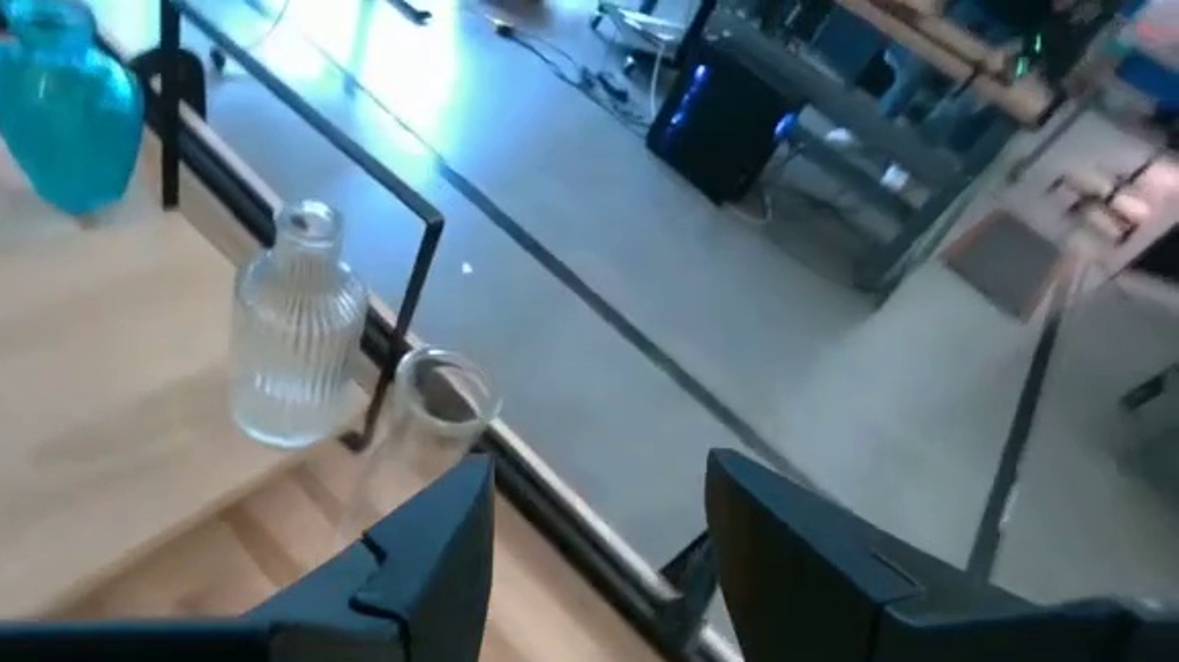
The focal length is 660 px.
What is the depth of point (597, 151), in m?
2.681
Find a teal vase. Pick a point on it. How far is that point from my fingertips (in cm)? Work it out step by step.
Where the fingertips would meet: at (604, 479), depth ~ 10.9 cm
Teal vase: at (60, 92), depth ~ 40.0 cm
Forward = object depth - fingertip depth = 40.0 - 10.9 = 29.1 cm
Right of the fingertips ~ -30.6 cm
Down from the fingertips ~ -18.7 cm
Straight-line distance = sqrt(forward**2 + right**2 + down**2) = sqrt(29.1**2 + (-30.6)**2 + (-18.7)**2) = 46.2 cm
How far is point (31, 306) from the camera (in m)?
0.348
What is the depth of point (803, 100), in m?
2.496
